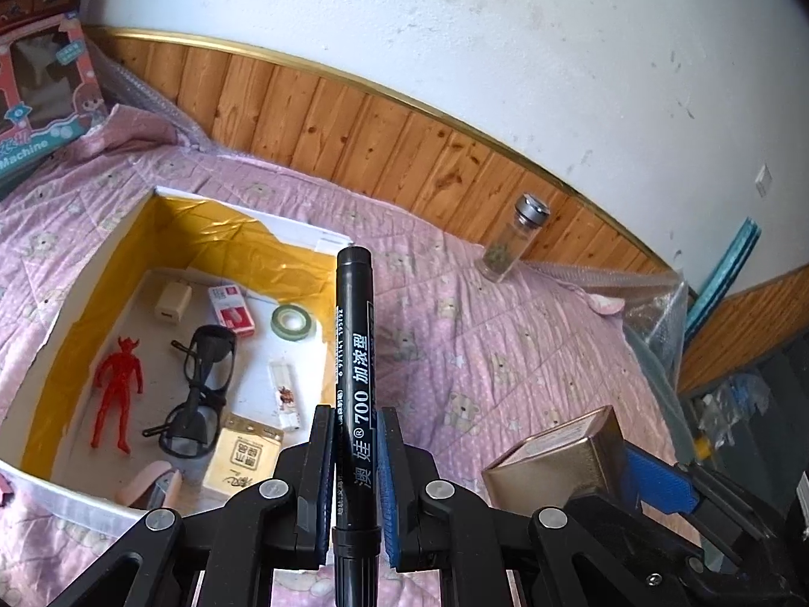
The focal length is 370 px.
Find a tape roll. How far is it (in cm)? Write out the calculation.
Location: (293, 320)
Edges: (271, 322), (314, 322)
Size in the image = 314 - 271 = 43 px
True size ~ 5.1 cm
Distance = focal length * true size / size in the image = 370 * 5.1 / 43 = 43.9 cm
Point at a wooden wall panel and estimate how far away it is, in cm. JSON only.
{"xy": [356, 120], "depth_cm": 64.3}
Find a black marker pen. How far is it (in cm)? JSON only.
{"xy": [353, 355], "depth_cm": 12.6}
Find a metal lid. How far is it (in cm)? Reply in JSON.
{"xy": [532, 210], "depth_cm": 60.8}
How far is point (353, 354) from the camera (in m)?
0.126
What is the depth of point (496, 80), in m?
0.565
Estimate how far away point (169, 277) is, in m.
0.401
